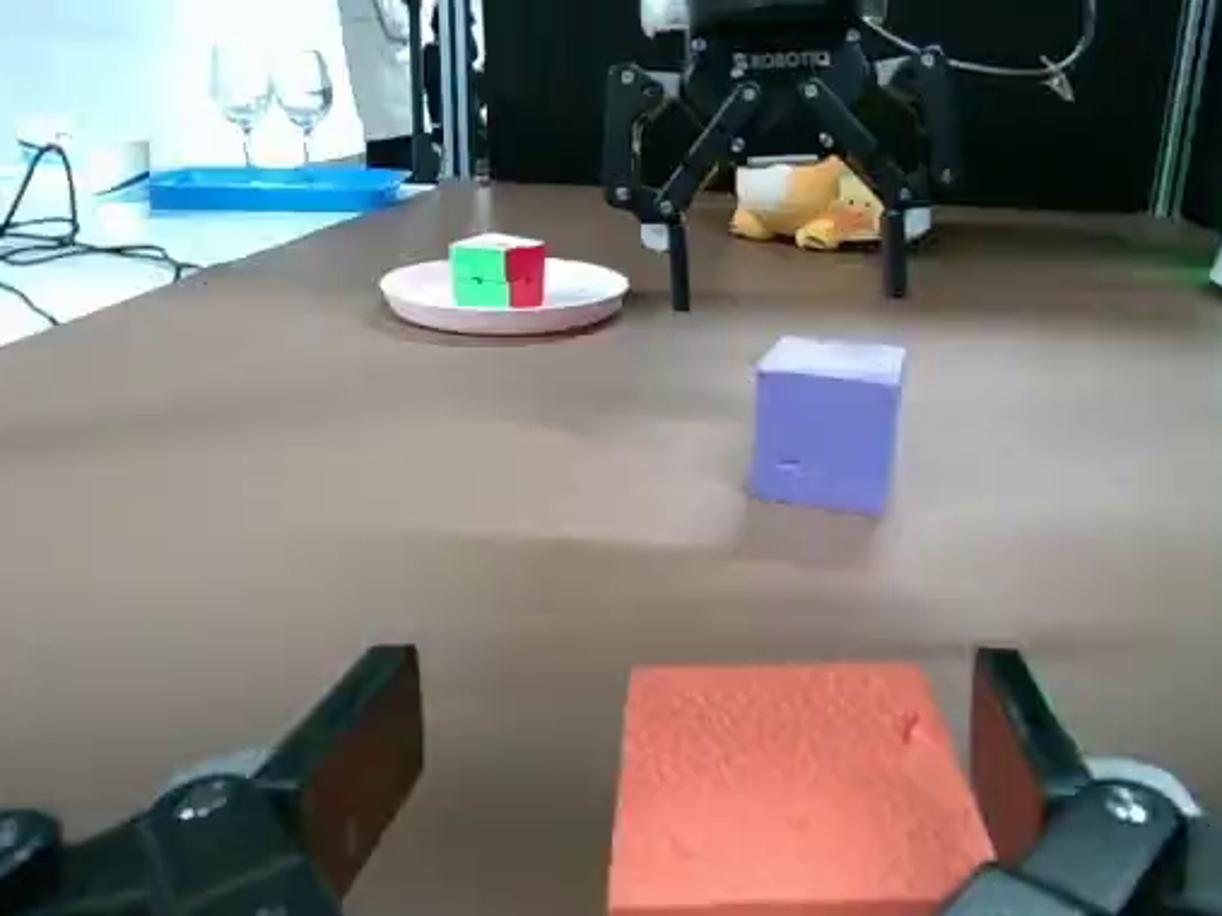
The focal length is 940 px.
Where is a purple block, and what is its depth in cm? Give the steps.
Position in the image: (830, 394)
Edges: (816, 506), (833, 343)
Span in the image = √((833 − 816)² + (506 − 343)²) = 164 px
Real span ≈ 7.4 cm
Depth = focal length × real span ÷ span in the image = 940 × 7.4 ÷ 164 = 42.4 cm
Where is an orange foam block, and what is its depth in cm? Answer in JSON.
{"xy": [786, 791], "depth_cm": 15.8}
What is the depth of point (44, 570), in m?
0.33
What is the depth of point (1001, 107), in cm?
150.7
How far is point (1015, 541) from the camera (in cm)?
39.1
